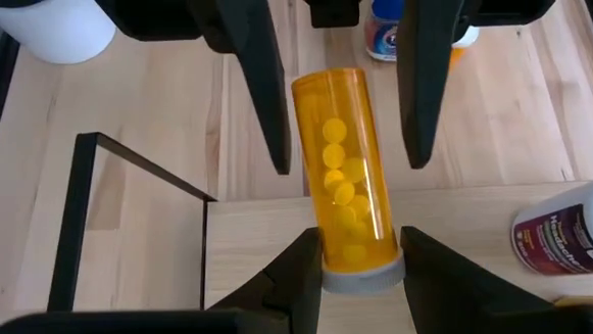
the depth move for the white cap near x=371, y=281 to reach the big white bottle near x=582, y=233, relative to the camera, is farther
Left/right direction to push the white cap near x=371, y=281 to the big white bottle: right.
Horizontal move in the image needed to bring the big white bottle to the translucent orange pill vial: left.
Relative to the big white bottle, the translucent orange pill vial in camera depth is closer.
